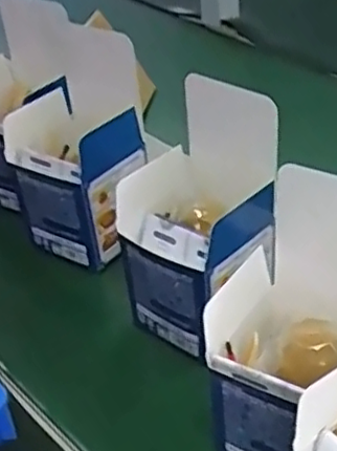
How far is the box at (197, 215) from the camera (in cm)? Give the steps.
Edge pixels: (275, 103), (134, 323)
Real span ≈ 19.1 cm
Apparent span = √((275 - 134)² + (323 - 103)²) = 261 px
Focal length ≈ 690 px
Distance from the camera = focal length · real span / apparent span = 690 · 19.1 / 261 = 50.5 cm
